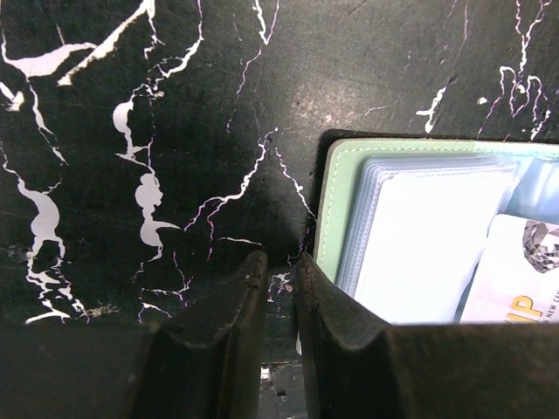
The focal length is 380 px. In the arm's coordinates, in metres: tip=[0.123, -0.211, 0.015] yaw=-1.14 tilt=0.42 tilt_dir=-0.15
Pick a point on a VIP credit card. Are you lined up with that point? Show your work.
VIP credit card: at (558, 274)
Where the gripper would land: (278, 255)
Error right in the image ≈ 0.106 m
Error up in the image ≈ -0.005 m
Image right, in the arm's axes = (cos(yaw), sin(yaw)) = (cos(-1.14), sin(-1.14)) = (0.418, -0.909)
Image up, in the arm's axes = (-sin(yaw), cos(yaw)) = (0.909, 0.418)
Move = error right · image right + error up · image up = 0.106 · (0.418, -0.909) + (-0.005) · (0.909, 0.418) = (0.040, -0.098) m
Goal = tip + move = (0.123, -0.211) + (0.040, -0.098) = (0.163, -0.309) m
Distance to move = √(0.040² + (-0.098)²) = 0.106 m
Lined up (within 0.02 m)? 0.106 ≥ 0.02, so no
